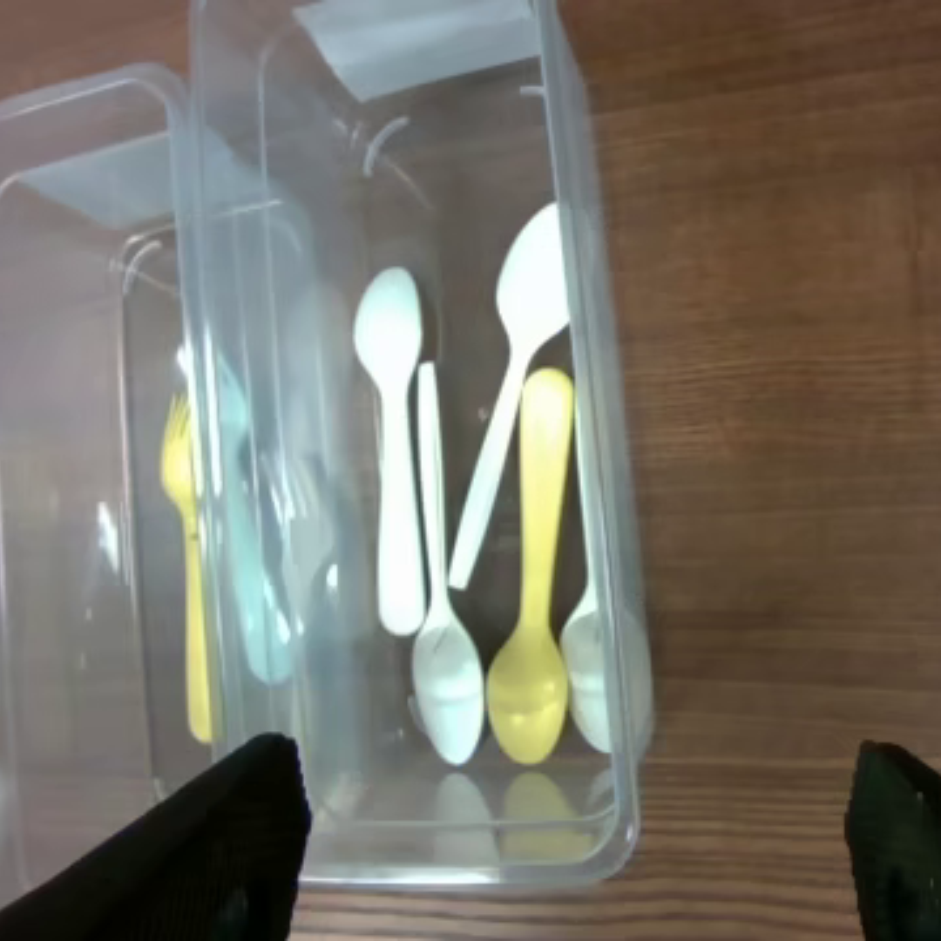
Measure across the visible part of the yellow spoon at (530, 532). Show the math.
Physical span: about 15.7 cm
Opposite edges: (525, 761), (534, 375)
Apparent span = sqrt((534 - 525)^2 + (761 - 375)^2) = 386 px
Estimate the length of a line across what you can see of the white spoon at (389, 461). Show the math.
Physical span: about 15.8 cm
Opposite edges: (387, 270), (391, 631)
Apparent span = sqrt((391 - 387)^2 + (631 - 270)^2) = 361 px
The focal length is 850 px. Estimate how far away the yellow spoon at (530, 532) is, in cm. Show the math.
Distance from the camera = focal length * physical span / apparent span = 850 * 15.7 / 386 = 34.6 cm
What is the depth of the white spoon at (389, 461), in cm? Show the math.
Distance from the camera = focal length * physical span / apparent span = 850 * 15.8 / 361 = 37.2 cm
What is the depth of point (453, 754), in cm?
35.5
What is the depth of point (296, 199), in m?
0.36
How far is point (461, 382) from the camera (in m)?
0.37
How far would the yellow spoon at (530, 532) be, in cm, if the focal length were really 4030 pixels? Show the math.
Distance from the camera = focal length * physical span / apparent span = 4030 * 15.7 / 386 = 163.9 cm
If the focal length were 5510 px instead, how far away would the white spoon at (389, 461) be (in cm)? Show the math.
Distance from the camera = focal length * physical span / apparent span = 5510 * 15.8 / 361 = 241.2 cm
